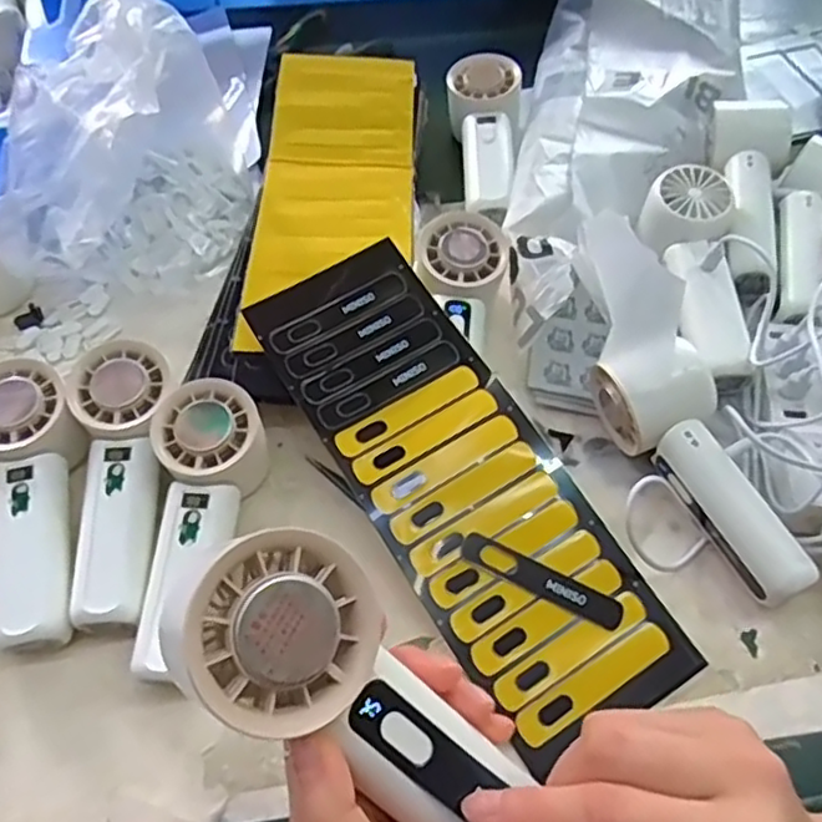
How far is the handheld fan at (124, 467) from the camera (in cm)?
41.8
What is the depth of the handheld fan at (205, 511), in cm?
40.8
